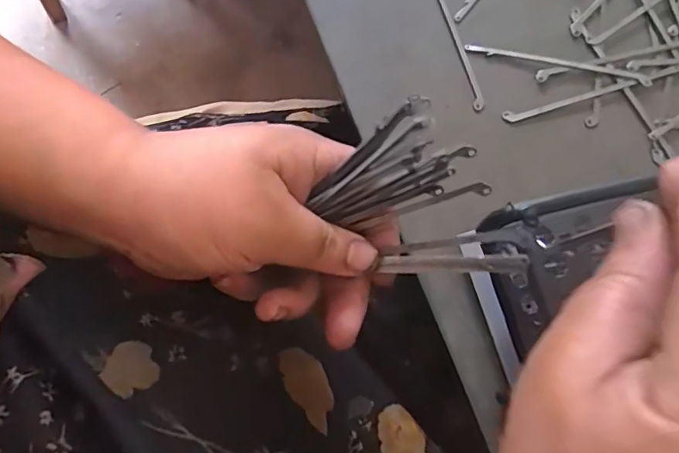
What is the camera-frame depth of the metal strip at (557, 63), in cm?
32.8
